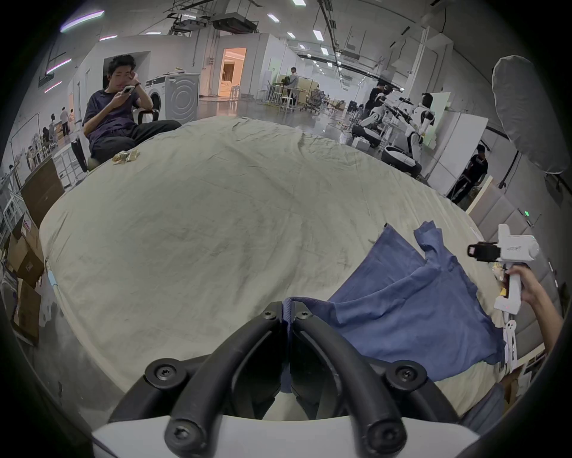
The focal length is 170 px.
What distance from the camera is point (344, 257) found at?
27.4 cm

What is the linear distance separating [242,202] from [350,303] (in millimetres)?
255

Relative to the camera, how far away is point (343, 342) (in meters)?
0.062

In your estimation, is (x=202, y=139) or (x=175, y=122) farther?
(x=175, y=122)

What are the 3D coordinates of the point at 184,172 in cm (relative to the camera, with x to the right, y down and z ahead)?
(-25.0, -14.1, 35.5)

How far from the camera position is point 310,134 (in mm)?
813

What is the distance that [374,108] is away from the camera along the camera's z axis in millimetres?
2758

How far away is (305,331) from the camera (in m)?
0.075

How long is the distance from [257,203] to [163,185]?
0.225 m

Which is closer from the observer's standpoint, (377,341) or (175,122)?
(377,341)

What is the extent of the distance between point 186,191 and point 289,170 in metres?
0.267

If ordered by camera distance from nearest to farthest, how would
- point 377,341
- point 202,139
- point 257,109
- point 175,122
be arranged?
point 377,341 < point 202,139 < point 175,122 < point 257,109

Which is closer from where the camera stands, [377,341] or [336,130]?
[377,341]

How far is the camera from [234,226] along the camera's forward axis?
0.273 meters

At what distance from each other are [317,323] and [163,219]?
0.970 feet

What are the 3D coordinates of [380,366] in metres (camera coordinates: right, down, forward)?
(0.039, 0.057, 0.048)

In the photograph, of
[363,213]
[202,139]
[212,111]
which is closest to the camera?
[363,213]

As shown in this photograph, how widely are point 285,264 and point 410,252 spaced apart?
0.946 ft

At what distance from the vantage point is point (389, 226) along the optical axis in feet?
1.165

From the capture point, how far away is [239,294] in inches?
7.95

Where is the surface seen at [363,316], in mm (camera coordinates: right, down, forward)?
(101, 113, 187)

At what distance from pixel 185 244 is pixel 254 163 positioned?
29.8 centimetres

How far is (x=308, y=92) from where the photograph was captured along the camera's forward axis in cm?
472.6
